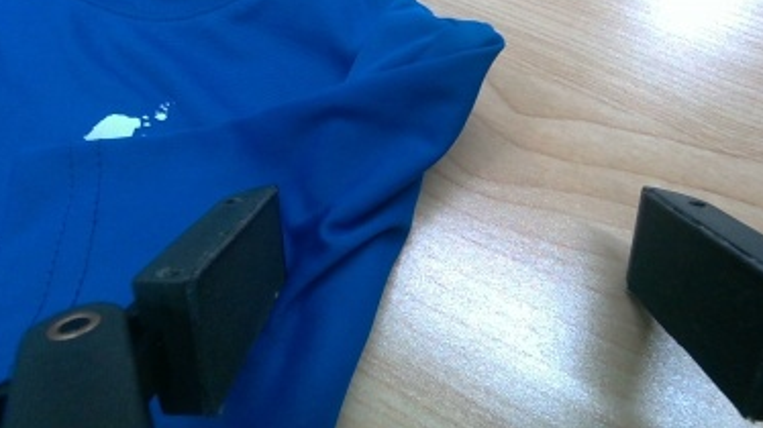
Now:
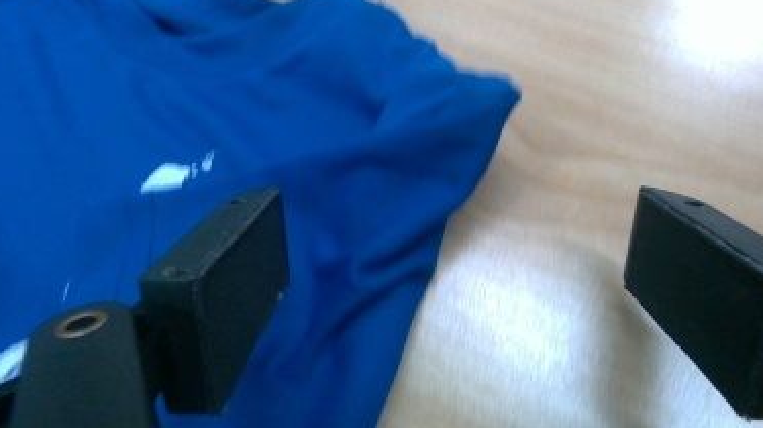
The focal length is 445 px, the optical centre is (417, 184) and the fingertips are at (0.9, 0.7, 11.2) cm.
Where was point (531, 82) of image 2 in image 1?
[511, 40]
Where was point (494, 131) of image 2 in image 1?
[473, 85]
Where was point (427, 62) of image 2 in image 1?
[403, 10]
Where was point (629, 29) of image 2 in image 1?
out of view
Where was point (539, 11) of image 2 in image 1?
out of view
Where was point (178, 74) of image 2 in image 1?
[127, 18]
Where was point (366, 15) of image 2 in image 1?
out of view
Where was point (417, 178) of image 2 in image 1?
[390, 133]
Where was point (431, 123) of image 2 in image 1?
[406, 76]
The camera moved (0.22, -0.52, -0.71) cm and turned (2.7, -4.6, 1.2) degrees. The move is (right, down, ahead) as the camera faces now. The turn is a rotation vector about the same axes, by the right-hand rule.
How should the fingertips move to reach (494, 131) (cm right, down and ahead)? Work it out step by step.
Match in image 1: (473, 85)
Lens distortion: small
Corrected for the turn = (473, 85) rotated by (-2.7, 4.6, -1.2) degrees = (507, 104)
Parallax in y = 104 − 131 = -27 px
Pixels from centre = 104 − 184 = -80 px
Depth = (focal length × move down − pixels from centre × move ahead) / parallax = (445 × (-0.52) − (-80) × (-0.71)) / (-27) = (-231.4 − 56.8) / (-27) = -288.2 / (-27) = 10.7 cm
Right of the camera = (x − centre x) × depth / focal length = (494 − 417) × 10.7 / 445 = 1.9 cm
Down from the camera = (y − centre y) × depth / focal length = (131 − 184) × 10.7 / 445 = -1.3 cm
Offset = (right, down, depth) − fingertips = (1.9, -1.3, 10.7) − (0.9, 0.7, 11.2) = (1.0, -2.0, -0.5) cm
Between the fingers? no
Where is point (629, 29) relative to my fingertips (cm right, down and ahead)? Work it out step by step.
Match in image 1: out of view, so can't triangulate
Depth ≈ 15.4 cm
Right of the camera = (x − centre x) × depth / focal length = (629 − 417) × 15.4 / 445 = 7.3 cm
Down from the camera = (y − centre y) × depth / focal length = (29 − 184) × 15.4 / 445 = -5.4 cm
Offset = (right, down, depth) − fingertips = (7.3, -5.4, 15.4) − (0.9, 0.7, 11.2) = (6.4, -6.1, 4.2) cm
Between the fingers? no
